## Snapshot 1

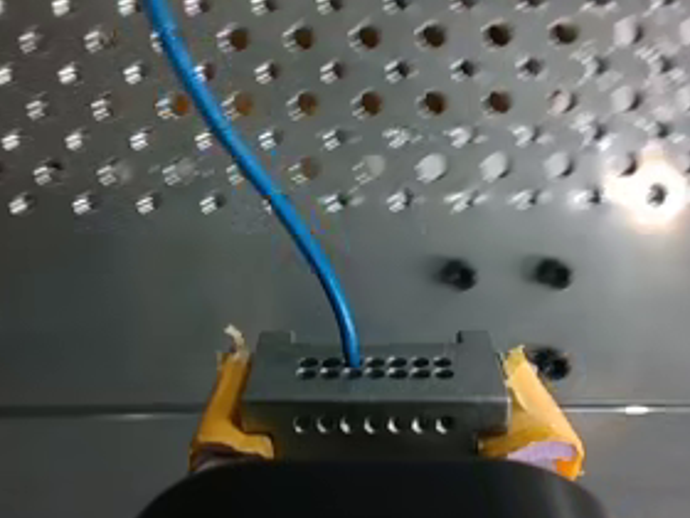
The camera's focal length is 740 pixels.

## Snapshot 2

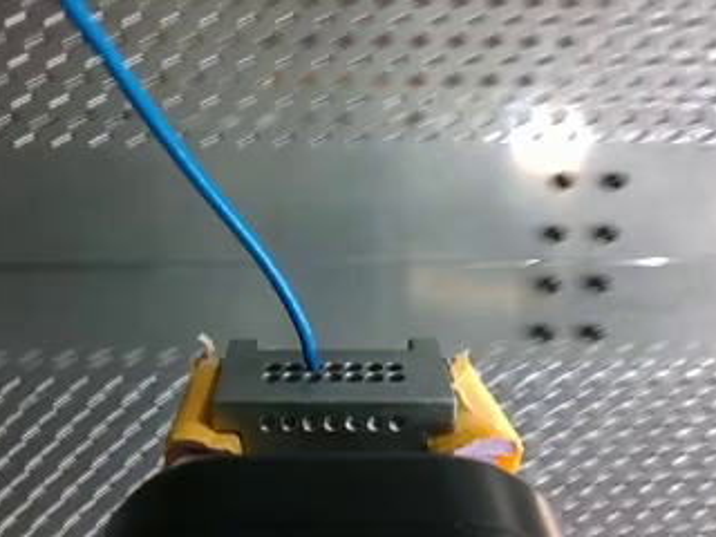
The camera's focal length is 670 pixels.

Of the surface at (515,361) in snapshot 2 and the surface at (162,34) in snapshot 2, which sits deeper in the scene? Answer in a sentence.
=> The surface at (515,361) in snapshot 2 sits farther back.
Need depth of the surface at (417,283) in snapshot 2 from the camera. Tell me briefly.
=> Close to 40.0 centimeters.
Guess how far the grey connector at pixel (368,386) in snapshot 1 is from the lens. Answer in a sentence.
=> Its depth is about 11.6 centimeters.
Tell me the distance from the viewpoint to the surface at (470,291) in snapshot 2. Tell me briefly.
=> Roughly 40.5 centimeters from the viewpoint.
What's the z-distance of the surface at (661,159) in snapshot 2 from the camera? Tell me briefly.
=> Maybe 39.8 centimeters.
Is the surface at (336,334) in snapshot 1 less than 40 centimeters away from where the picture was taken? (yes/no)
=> Yes.
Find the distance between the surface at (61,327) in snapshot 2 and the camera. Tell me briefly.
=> Looks like 38.5 centimeters.
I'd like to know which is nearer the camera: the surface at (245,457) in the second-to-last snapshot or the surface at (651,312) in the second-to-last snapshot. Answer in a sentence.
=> The surface at (245,457) in the second-to-last snapshot is closer.
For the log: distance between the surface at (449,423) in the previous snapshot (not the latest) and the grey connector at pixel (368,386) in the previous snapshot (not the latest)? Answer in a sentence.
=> It comes to 1.4 centimeters.
